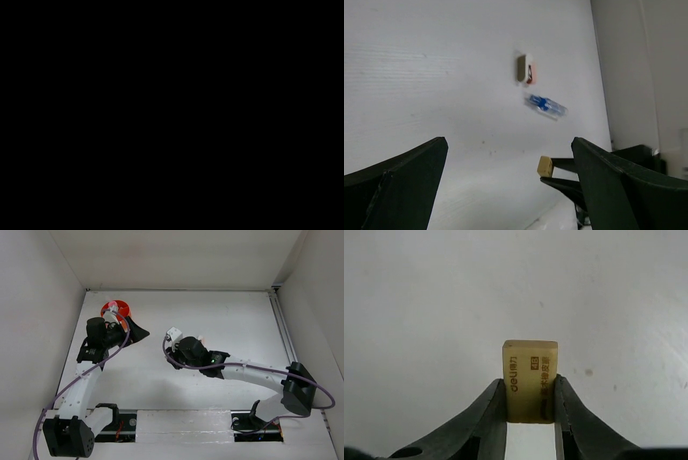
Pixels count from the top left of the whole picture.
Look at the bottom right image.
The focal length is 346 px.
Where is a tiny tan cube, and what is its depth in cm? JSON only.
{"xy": [530, 377], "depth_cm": 13.8}
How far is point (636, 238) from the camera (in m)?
0.300
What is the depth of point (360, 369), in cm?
30.6
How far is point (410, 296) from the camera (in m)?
0.310
